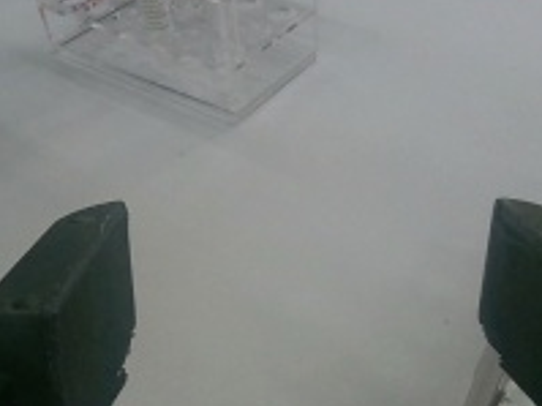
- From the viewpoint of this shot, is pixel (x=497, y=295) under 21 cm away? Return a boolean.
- true
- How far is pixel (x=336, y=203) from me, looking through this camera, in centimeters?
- 27.7 cm
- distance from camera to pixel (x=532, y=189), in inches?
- 10.9 in
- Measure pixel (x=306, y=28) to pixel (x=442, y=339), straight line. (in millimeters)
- 233 mm
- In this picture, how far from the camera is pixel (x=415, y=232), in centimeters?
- 26.0 cm
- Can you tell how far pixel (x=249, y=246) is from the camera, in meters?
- 0.259 m
